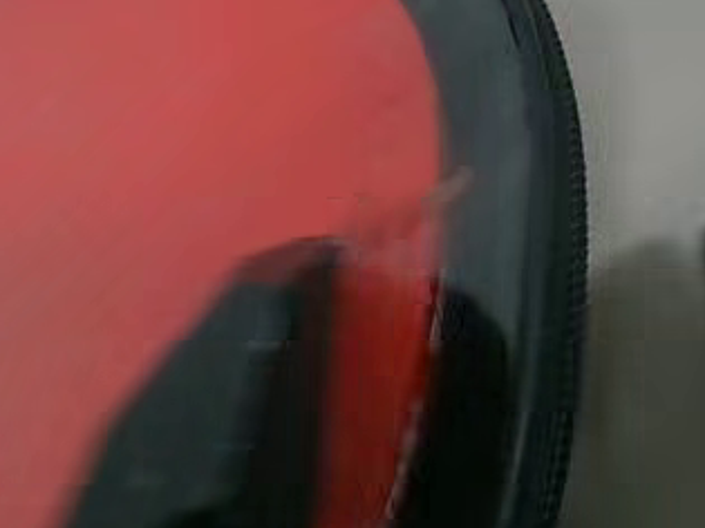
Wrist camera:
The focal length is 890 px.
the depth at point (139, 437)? ~6.9 cm.
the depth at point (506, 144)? ~10.7 cm.
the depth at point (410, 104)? ~11.9 cm.
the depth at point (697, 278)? ~10.4 cm.
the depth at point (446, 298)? ~10.1 cm.
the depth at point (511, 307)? ~9.6 cm.
